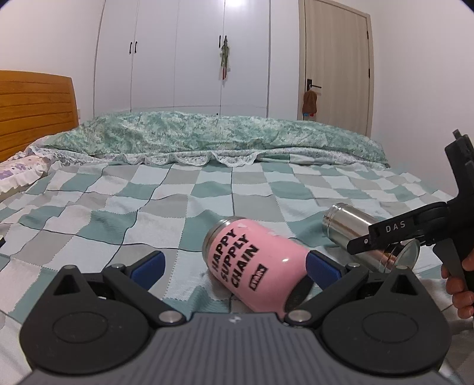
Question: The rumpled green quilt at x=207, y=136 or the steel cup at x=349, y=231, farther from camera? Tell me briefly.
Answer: The rumpled green quilt sits farther back.

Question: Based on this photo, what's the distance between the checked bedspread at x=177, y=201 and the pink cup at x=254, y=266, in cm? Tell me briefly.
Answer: Close to 31.7 centimetres.

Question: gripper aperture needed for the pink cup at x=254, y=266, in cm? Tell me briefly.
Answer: 7.7 centimetres wide.

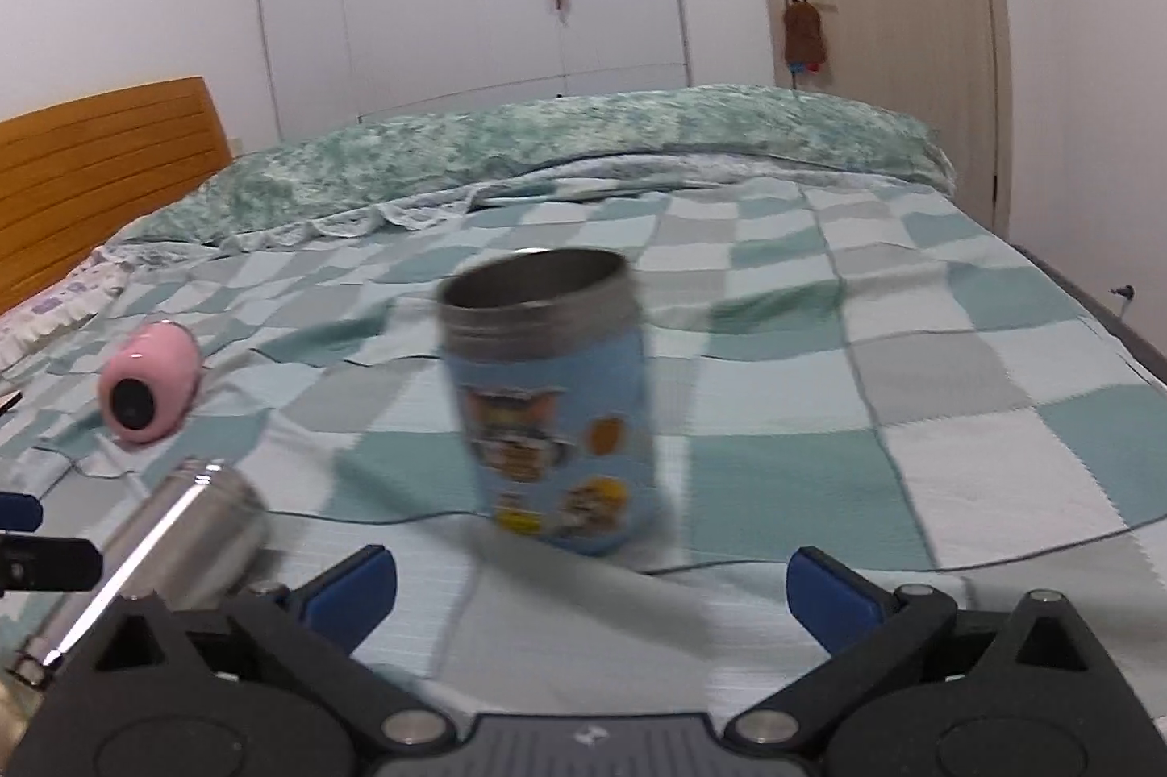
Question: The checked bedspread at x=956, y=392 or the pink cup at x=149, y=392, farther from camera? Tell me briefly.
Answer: The pink cup sits farther back.

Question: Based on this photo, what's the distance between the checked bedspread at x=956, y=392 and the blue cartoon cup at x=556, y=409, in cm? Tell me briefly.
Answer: Close to 23.7 centimetres.

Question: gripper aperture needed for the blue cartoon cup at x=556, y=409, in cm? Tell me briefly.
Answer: 7.3 centimetres wide.

